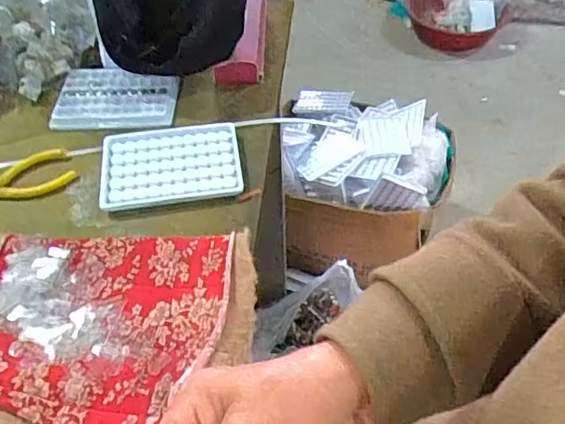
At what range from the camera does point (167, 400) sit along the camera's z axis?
352 mm

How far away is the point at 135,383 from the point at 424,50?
1.79 metres

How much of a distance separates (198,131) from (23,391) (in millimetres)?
285

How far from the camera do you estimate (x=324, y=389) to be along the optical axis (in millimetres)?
252

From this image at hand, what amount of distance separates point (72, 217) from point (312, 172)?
608 millimetres

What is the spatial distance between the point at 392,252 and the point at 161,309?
72.6 cm

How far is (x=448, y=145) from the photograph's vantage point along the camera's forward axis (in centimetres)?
106.4

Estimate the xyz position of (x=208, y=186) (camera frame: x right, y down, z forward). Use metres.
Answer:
(-0.068, -0.023, 0.490)

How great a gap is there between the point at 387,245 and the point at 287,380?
2.714ft

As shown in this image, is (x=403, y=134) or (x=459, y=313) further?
(x=403, y=134)

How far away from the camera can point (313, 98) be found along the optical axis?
3.964 feet

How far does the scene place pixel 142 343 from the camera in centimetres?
38.7

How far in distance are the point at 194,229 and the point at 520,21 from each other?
1.78 m

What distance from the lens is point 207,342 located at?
38.0 cm

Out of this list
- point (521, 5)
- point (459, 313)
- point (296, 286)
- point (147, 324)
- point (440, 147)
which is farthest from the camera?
point (521, 5)

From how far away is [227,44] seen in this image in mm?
573

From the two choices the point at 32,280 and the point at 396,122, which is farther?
the point at 396,122

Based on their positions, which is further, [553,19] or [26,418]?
[553,19]

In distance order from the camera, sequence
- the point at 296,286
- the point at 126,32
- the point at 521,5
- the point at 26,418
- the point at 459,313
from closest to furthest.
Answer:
1. the point at 459,313
2. the point at 26,418
3. the point at 126,32
4. the point at 296,286
5. the point at 521,5

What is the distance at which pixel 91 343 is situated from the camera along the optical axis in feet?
1.27

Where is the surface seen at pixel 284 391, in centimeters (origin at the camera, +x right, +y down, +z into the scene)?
(0.1, 8.3, 24.9)

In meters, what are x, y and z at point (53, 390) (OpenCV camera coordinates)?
(-0.153, 0.119, 0.359)

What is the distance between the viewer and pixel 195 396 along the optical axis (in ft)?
0.86
